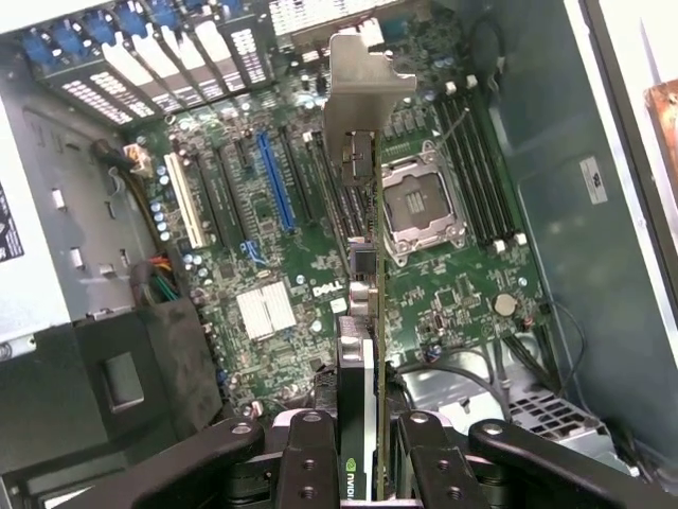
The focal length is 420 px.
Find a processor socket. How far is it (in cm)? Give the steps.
Location: (425, 220)
Edge pixels: (401, 159), (430, 246)
Size in pixels = sqrt((430 - 401)**2 + (246 - 159)**2) = 92 px
Real size ~ 8.4 cm
Depth = focal length * real size / size in pixels = 420 * 8.4 / 92 = 38.3 cm
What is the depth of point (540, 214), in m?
0.354
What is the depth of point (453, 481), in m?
0.077
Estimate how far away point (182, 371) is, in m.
0.295
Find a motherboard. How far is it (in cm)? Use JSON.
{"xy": [252, 207], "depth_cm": 37.9}
